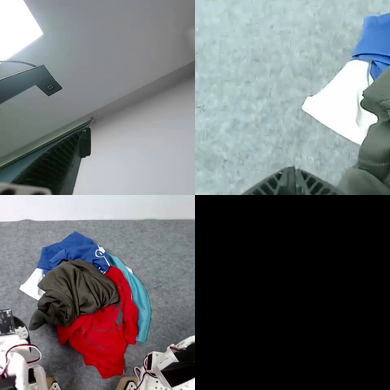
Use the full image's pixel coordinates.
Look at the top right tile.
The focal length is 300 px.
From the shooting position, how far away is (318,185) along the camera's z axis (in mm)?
115

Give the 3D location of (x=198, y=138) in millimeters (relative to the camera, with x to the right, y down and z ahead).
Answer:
(-98, 43, 322)

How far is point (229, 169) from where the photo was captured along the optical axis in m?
0.292

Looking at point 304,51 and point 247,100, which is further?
point 304,51

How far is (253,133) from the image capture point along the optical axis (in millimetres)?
314

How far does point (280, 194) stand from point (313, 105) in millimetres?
211

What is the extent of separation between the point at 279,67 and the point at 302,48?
0.131ft

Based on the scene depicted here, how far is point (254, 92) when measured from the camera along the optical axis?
350mm

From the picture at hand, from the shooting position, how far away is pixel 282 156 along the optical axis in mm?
290

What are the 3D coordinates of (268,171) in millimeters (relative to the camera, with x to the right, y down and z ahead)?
(-22, 69, 283)

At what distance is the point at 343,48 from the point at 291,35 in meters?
0.074

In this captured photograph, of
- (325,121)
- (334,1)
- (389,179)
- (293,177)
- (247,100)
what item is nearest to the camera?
(293,177)

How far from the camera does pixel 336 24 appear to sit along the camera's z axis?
40.0 cm

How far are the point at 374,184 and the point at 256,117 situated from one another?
0.490ft

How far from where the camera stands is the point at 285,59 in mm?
376

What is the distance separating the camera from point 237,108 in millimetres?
339

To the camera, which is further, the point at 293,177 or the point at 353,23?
the point at 353,23

